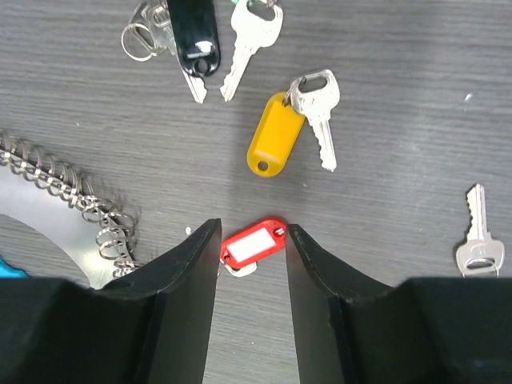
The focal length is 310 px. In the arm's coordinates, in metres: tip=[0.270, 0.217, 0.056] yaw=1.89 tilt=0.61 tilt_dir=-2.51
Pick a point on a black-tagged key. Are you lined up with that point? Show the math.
Black-tagged key: at (193, 16)
Spot straight below the gripper: (266, 202)
Offset right in the picture: about -0.037 m
Offset up in the picture: about 0.099 m
Picture right, in the arm's axes = (cos(yaw), sin(yaw)) = (cos(1.89), sin(1.89)) = (-0.314, 0.949)
Picture up, in the arm's axes = (-sin(yaw), cos(yaw)) = (-0.949, -0.314)
Move = offset right * picture right + offset up * picture up = -0.037 * (-0.314, 0.949) + 0.099 * (-0.949, -0.314) = (-0.082, -0.066) m
Target = tip + move = (0.270, 0.217) + (-0.082, -0.066) = (0.188, 0.151) m
Length of the move = sqrt((-0.082)^2 + (-0.066)^2) = 0.105 m
Lined up (within 0.02 m)? 0.105 >= 0.02, so no
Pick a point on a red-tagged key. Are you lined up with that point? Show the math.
Red-tagged key: at (260, 240)
Spot straight below the gripper: (266, 202)
Offset right in the picture: about -0.002 m
Offset up in the picture: about -0.023 m
Picture right, in the arm's axes = (cos(yaw), sin(yaw)) = (cos(1.89), sin(1.89)) = (-0.314, 0.949)
Picture up, in the arm's axes = (-sin(yaw), cos(yaw)) = (-0.949, -0.314)
Move = offset right * picture right + offset up * picture up = -0.002 * (-0.314, 0.949) + (-0.023) * (-0.949, -0.314) = (0.022, 0.005) m
Target = tip + move = (0.270, 0.217) + (0.022, 0.005) = (0.292, 0.222) m
Length of the move = sqrt(0.022^2 + 0.005^2) = 0.023 m
Lined up (within 0.02 m)? 0.023 >= 0.02, so no
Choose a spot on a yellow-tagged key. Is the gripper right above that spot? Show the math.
Yellow-tagged key: at (280, 126)
Spot straight below the gripper: (266, 202)
Offset right in the picture: about 0.008 m
Offset up in the picture: about 0.046 m
Picture right, in the arm's axes = (cos(yaw), sin(yaw)) = (cos(1.89), sin(1.89)) = (-0.314, 0.949)
Picture up, in the arm's axes = (-sin(yaw), cos(yaw)) = (-0.949, -0.314)
Move = offset right * picture right + offset up * picture up = 0.008 * (-0.314, 0.949) + 0.046 * (-0.949, -0.314) = (-0.046, -0.007) m
Target = tip + move = (0.270, 0.217) + (-0.046, -0.007) = (0.224, 0.210) m
Length of the move = sqrt((-0.046)^2 + (-0.007)^2) = 0.047 m
Lined up (within 0.02 m)? 0.047 >= 0.02, so no
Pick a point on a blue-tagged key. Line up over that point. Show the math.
Blue-tagged key: at (8, 270)
Spot straight below the gripper: (266, 202)
Offset right in the picture: about -0.203 m
Offset up in the picture: about -0.071 m
Picture right, in the arm's axes = (cos(yaw), sin(yaw)) = (cos(1.89), sin(1.89)) = (-0.314, 0.949)
Picture up, in the arm's axes = (-sin(yaw), cos(yaw)) = (-0.949, -0.314)
Move = offset right * picture right + offset up * picture up = -0.203 * (-0.314, 0.949) + (-0.071) * (-0.949, -0.314) = (0.131, -0.170) m
Target = tip + move = (0.270, 0.217) + (0.131, -0.170) = (0.401, 0.047) m
Length of the move = sqrt(0.131^2 + (-0.170)^2) = 0.215 m
Lined up already (within 0.02 m)? 0.215 >= 0.02, so no
